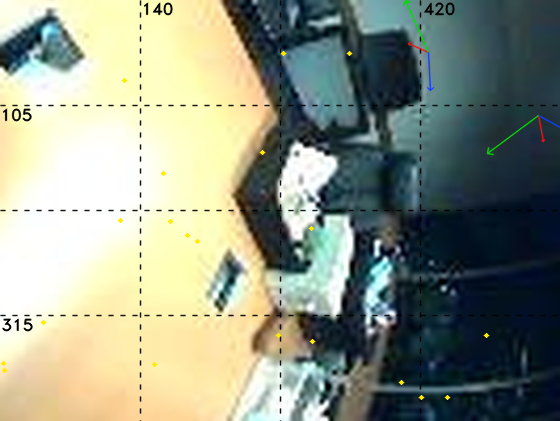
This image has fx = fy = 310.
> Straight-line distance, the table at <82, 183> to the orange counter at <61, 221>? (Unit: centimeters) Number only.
8.2
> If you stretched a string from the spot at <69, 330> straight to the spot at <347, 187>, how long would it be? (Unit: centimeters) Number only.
186.2
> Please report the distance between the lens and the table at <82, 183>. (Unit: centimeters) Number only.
50.4
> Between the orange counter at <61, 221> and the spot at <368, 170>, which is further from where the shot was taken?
spot at <368, 170>
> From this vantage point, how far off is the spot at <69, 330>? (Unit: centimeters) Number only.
50.9
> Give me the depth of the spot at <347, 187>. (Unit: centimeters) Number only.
214.9
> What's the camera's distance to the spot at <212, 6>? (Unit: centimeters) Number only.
87.2
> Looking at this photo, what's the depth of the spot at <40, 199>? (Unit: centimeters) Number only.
43.2
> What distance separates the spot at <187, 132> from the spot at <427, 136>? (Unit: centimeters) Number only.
277.2
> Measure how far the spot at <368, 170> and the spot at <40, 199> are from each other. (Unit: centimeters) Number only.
188.1
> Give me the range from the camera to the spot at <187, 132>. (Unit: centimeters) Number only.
77.1
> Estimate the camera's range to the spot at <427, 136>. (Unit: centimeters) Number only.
296.5
